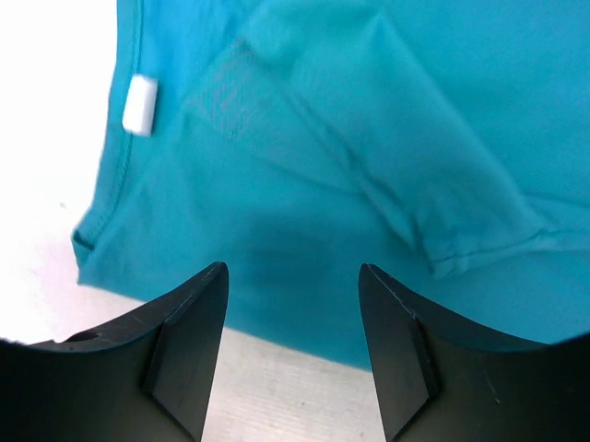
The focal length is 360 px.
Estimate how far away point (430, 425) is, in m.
0.07
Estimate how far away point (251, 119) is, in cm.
17.1
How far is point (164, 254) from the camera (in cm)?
19.2
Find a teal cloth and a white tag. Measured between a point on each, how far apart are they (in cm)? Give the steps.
Teal cloth: at (408, 137), depth ≈ 16.1 cm
White tag: at (138, 114), depth ≈ 17.7 cm
Difference across the image ≈ 12.8 cm
Depth difference = 17.7 - 16.1 = 1.6 cm
Straight-line distance = √(difference across the image² + depth difference²) = √(12.8² + 1.6²) = 12.9 cm
